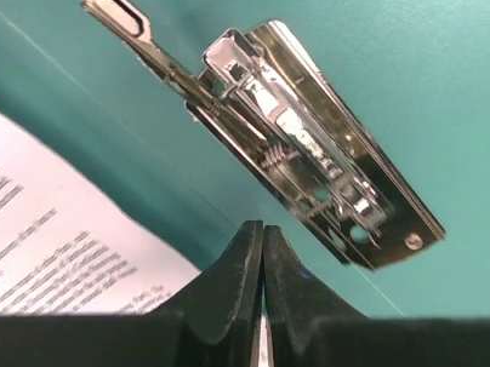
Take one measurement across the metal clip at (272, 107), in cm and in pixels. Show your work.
Real size: about 3.4 cm
Opposite edges: (230, 150), (315, 65)
Size in pixels = sqrt((315 - 230)^2 + (150 - 65)^2) = 120 px
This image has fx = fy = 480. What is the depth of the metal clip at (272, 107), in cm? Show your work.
Distance = focal length * real size / size in pixels = 480 * 3.4 / 120 = 13.6 cm
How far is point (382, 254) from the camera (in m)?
0.163
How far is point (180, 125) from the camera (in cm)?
14.5
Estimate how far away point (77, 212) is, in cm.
16.2
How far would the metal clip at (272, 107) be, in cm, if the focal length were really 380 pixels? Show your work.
Distance = focal length * real size / size in pixels = 380 * 3.4 / 120 = 10.8 cm
